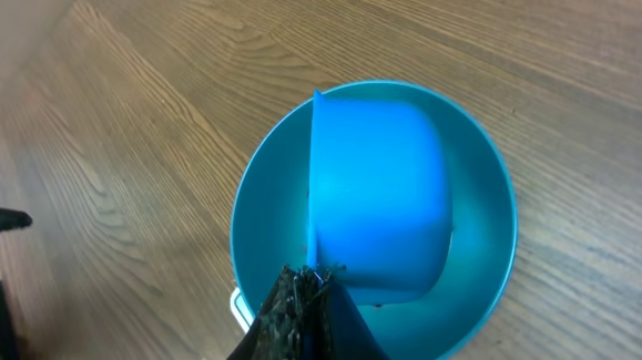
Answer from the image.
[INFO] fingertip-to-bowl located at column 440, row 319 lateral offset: 6.8 cm right.
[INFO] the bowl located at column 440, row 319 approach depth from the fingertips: 7.4 cm.
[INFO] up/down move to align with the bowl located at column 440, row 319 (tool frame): 9.4 cm down.
